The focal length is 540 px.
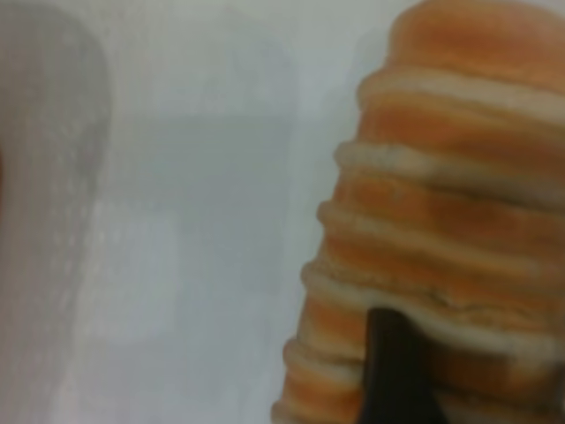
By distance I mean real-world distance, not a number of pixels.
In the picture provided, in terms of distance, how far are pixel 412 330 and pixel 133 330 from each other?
0.303 ft

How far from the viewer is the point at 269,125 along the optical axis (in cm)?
15.8

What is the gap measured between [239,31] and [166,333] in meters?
0.09

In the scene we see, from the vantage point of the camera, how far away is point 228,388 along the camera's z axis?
0.528 ft

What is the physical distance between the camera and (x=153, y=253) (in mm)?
166

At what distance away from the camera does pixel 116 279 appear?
0.557 feet

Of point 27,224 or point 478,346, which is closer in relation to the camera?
point 478,346

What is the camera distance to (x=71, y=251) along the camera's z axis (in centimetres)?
17.5

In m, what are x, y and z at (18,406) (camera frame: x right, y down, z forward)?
(-0.085, 0.062, 0.177)

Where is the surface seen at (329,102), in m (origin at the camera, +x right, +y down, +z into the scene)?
(0.015, -0.033, 0.157)

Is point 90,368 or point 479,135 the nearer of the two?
point 479,135

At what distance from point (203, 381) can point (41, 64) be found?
114 mm

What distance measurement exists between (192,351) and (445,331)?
84 mm

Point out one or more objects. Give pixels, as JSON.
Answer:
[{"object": "bread", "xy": [440, 203]}]

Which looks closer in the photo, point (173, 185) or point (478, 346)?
point (478, 346)

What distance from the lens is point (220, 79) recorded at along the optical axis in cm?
16.1

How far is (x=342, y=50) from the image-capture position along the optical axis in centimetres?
15.6

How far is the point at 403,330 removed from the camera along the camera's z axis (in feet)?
0.37
